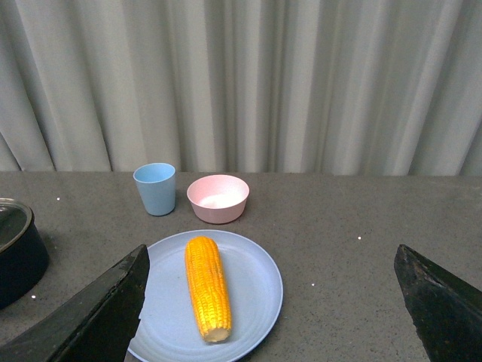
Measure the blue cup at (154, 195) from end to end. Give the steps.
Actual span ≈ 10.5 cm
Edges: (154, 163), (154, 216)
Apparent span = 216 - 163 = 53 px
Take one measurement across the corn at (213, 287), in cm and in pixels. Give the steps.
Actual span ≈ 4.8 cm
Edges: (190, 292), (227, 285)
Apparent span = √((227 - 190)² + (292 - 285)²) = 38 px
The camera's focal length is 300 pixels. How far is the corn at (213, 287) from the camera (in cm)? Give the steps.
Depth = focal length · actual span / apparent span = 300 · 4.8 / 38 = 37.9 cm
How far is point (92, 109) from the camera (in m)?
0.673
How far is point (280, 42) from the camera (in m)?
0.618
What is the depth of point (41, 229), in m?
0.551
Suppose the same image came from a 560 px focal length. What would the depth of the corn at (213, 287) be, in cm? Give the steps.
Depth = focal length · actual span / apparent span = 560 · 4.8 / 38 = 70.7 cm
